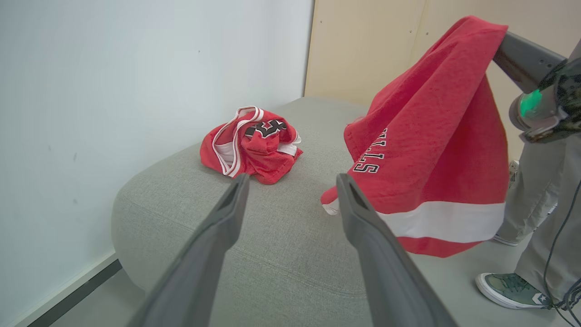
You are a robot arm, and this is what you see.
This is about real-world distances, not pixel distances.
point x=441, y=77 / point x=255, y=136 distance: 295 millimetres.
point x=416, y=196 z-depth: 217 millimetres.
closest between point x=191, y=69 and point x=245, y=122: Point x=245, y=122.
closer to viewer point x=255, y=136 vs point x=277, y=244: Point x=277, y=244.
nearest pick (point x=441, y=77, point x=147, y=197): Point x=441, y=77.
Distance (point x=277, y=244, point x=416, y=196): 215 millimetres.
